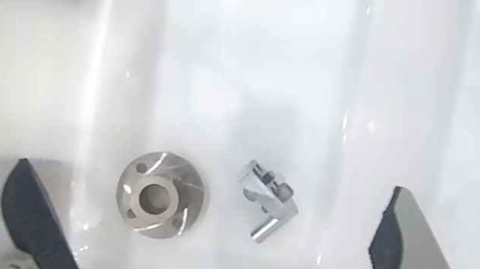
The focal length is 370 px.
In reality, the round silver metal flange at (160, 192) is 2 inches wide.
Along the camera's viewing axis, the round silver metal flange at (160, 192) is 9 inches out.
